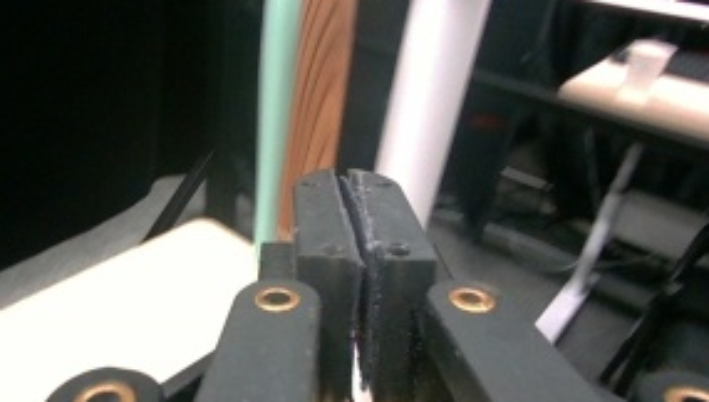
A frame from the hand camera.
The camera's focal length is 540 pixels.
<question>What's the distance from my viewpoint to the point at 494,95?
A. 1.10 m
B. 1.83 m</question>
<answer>A. 1.10 m</answer>
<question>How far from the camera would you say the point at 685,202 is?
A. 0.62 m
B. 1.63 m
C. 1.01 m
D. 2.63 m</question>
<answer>B. 1.63 m</answer>
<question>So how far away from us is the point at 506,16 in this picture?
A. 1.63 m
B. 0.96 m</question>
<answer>A. 1.63 m</answer>
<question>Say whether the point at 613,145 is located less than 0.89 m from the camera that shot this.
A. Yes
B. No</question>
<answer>B. No</answer>
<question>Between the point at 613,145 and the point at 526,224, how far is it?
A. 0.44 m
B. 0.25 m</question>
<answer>A. 0.44 m</answer>
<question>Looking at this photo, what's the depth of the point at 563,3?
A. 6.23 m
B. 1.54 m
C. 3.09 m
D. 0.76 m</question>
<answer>B. 1.54 m</answer>
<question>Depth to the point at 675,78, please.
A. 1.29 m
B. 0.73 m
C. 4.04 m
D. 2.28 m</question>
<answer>A. 1.29 m</answer>
